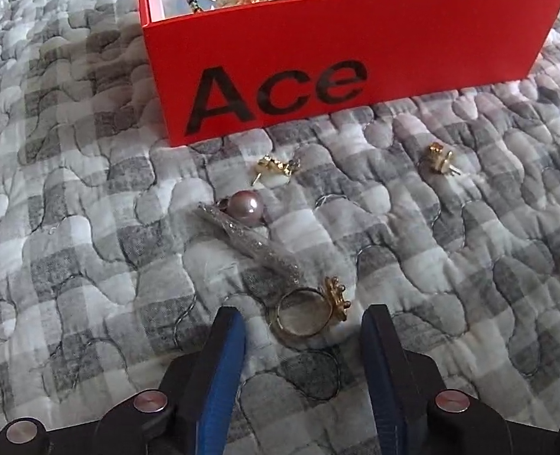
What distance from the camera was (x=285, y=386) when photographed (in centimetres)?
11.9

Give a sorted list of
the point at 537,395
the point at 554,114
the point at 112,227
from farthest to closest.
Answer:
1. the point at 554,114
2. the point at 112,227
3. the point at 537,395

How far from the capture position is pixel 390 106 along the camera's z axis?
0.180m

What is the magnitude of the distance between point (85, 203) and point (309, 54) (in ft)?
0.321

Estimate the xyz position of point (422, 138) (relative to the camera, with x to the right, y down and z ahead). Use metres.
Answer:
(0.059, -0.036, 0.170)

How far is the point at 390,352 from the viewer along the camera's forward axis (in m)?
0.095

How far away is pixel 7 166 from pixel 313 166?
131 millimetres

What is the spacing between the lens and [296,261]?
140mm

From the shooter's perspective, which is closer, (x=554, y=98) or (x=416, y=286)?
(x=416, y=286)

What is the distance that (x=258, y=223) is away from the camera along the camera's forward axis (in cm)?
14.8

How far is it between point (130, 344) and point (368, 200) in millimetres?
95

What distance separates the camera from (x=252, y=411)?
115 millimetres

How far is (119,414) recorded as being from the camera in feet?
0.246

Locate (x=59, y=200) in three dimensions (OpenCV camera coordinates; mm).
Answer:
(-84, -9, 151)

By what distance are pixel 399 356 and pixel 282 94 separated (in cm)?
10.7

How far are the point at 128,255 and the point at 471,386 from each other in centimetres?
11.8

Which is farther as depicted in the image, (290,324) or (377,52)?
(377,52)

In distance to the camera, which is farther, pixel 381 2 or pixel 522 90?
pixel 522 90

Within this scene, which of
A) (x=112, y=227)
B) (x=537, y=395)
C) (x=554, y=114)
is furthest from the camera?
(x=554, y=114)

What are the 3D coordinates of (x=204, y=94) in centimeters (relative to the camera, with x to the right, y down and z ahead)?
(-2.7, -4.7, 14.8)

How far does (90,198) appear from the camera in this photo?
0.151 m

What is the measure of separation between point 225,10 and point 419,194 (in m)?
0.094

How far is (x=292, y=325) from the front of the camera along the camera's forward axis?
12.9 cm
